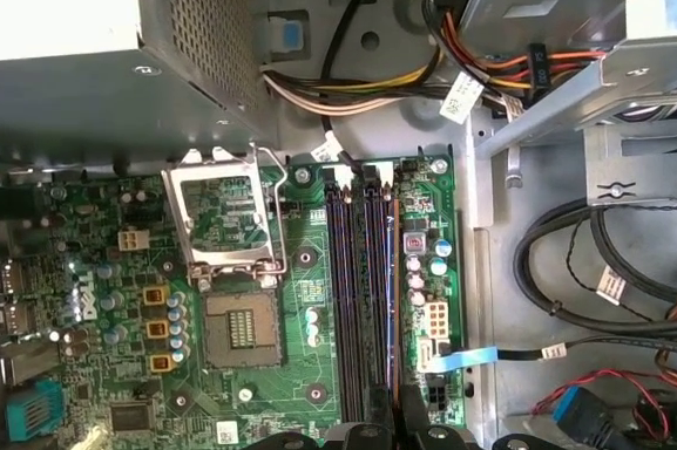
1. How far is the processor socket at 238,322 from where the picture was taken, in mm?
252 mm.
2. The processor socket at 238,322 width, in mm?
40 mm.
